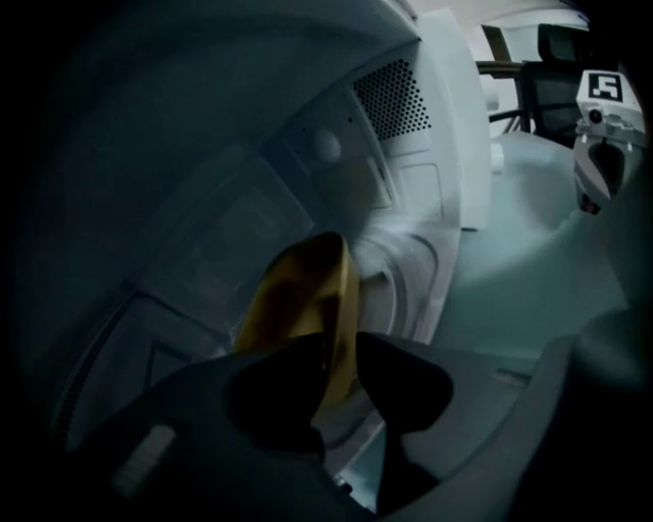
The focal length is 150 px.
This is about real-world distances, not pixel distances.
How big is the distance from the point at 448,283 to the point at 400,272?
0.05m

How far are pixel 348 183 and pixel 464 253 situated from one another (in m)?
0.18

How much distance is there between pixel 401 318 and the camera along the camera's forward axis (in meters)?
0.13

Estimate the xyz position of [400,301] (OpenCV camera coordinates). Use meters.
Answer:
(0.063, 0.040, 0.136)

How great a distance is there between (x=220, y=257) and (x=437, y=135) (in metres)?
0.32

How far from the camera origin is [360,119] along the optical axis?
11.3 centimetres

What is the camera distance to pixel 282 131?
0.555 ft

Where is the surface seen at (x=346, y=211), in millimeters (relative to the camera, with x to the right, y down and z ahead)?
(22, -78, 245)

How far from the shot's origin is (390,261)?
166 mm

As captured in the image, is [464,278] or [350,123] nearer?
[350,123]

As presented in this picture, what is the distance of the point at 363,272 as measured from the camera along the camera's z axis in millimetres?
175

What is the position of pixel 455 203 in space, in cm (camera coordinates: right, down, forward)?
(12.4, -5.6, 12.7)

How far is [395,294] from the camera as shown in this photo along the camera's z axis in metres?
0.14

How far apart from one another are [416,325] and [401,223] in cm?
12.5

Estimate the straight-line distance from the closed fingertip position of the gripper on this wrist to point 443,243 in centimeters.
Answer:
13.8

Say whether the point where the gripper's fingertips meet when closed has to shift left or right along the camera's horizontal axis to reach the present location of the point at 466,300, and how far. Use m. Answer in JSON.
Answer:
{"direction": "right", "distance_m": 0.143}

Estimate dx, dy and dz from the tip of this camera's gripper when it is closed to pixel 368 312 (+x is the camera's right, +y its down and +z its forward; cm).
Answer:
(2.7, -0.1, 3.3)

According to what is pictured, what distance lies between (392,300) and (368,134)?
0.16 m

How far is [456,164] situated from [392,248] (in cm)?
10.9

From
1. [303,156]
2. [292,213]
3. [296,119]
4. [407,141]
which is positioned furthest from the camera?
[292,213]

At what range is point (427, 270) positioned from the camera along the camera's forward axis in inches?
5.55

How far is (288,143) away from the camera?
185 mm

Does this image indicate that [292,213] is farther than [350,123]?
Yes

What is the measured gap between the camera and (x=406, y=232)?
176 millimetres

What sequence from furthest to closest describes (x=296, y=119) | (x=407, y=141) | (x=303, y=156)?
(x=303, y=156) > (x=296, y=119) > (x=407, y=141)
